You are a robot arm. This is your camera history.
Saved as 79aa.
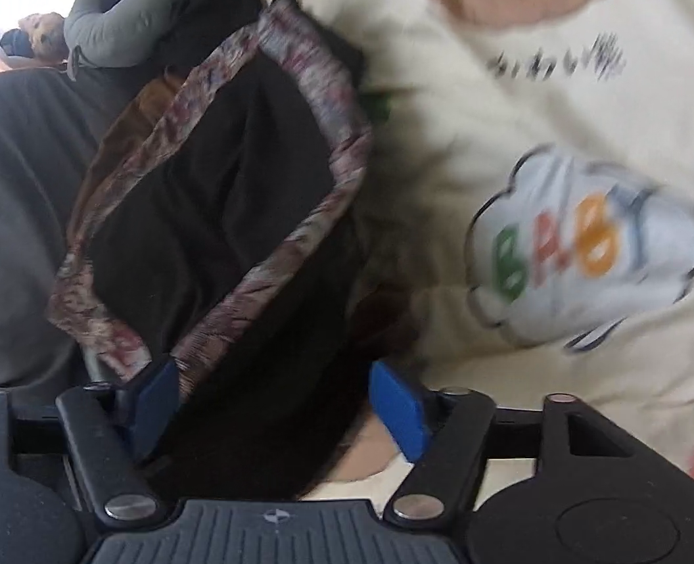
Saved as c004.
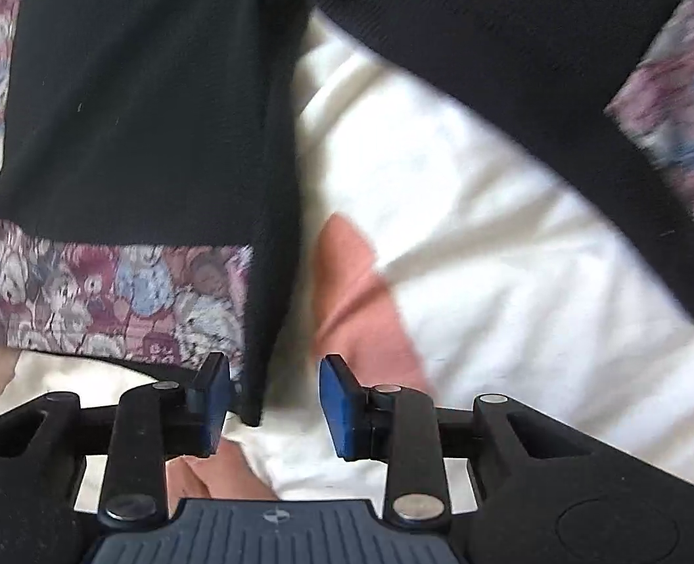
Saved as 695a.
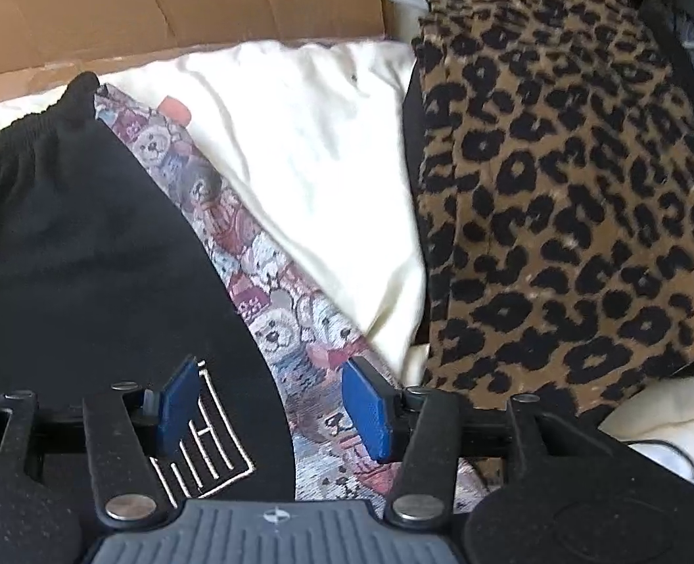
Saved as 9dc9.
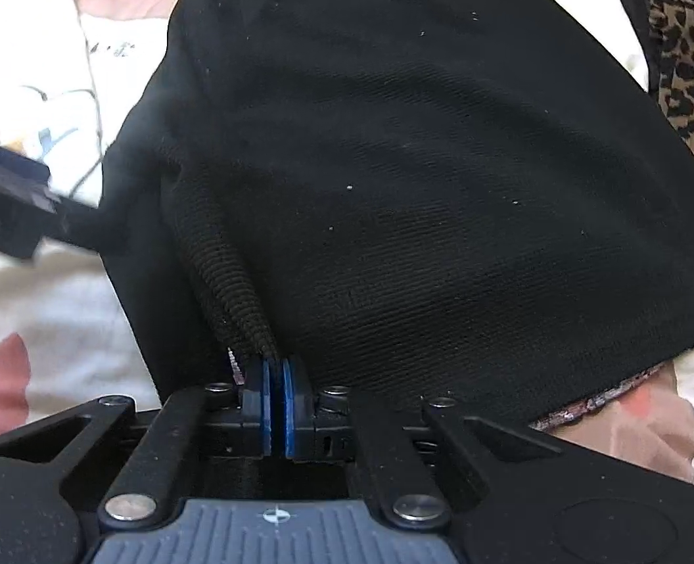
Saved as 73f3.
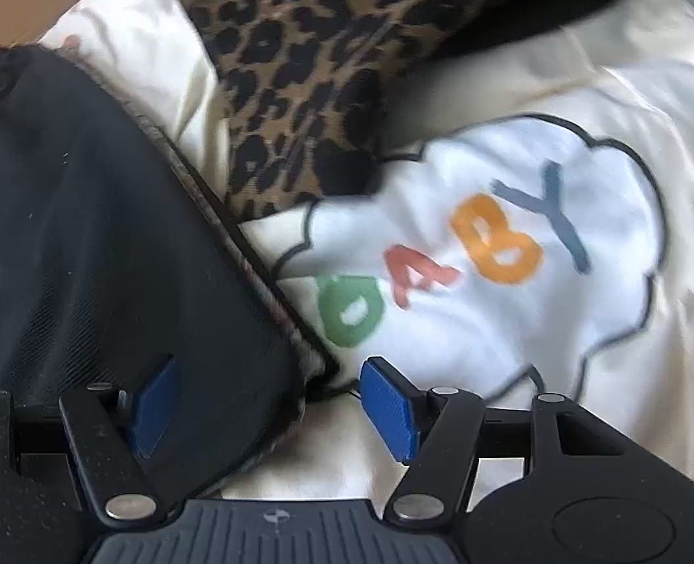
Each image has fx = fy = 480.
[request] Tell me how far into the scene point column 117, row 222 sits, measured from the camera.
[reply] 10.1 inches
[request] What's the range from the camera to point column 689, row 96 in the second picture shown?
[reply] 5.3 inches
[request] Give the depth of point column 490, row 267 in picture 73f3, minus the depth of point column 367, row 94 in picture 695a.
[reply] -6.9 inches
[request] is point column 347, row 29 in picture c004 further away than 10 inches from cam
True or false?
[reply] False
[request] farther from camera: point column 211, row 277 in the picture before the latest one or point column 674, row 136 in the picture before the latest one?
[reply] Point column 674, row 136 in the picture before the latest one
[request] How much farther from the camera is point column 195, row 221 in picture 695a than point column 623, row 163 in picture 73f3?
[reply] 5.8 inches
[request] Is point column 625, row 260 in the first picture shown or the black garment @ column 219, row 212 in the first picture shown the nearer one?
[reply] Point column 625, row 260 in the first picture shown
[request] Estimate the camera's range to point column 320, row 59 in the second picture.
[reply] 7.3 inches
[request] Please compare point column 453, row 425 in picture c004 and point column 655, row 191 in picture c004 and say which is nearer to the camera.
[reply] Point column 453, row 425 in picture c004
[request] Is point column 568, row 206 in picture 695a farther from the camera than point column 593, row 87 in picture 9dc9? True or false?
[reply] False
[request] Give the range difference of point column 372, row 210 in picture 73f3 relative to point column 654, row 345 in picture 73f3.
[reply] 2.3 inches
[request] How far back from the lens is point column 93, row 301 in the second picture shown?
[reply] 9.6 inches
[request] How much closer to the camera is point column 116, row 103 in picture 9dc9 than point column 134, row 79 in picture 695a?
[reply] 5.3 inches
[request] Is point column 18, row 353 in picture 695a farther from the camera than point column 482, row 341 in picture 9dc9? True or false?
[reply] True
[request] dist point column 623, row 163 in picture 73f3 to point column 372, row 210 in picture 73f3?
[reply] 4.4 inches
